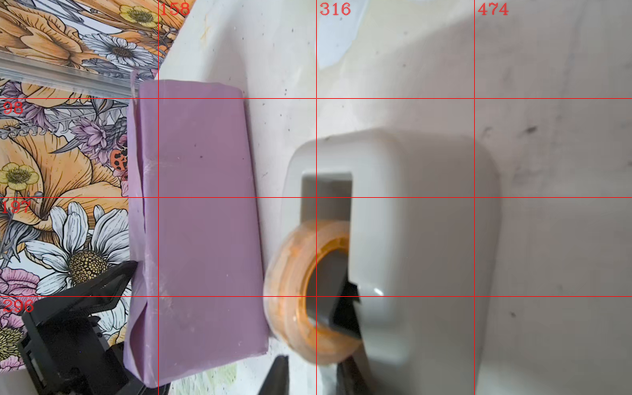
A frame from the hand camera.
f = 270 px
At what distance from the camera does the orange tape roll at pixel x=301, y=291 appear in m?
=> 0.076 m
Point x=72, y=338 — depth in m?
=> 0.228 m
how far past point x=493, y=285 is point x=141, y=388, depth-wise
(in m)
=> 0.112 m
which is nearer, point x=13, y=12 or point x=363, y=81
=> point x=363, y=81
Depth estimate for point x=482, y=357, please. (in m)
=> 0.089 m
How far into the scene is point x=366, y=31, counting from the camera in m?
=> 0.133 m
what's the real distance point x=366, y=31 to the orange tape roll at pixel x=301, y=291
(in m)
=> 0.118 m
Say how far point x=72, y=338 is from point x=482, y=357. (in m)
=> 0.315 m
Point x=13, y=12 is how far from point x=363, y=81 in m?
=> 0.657 m
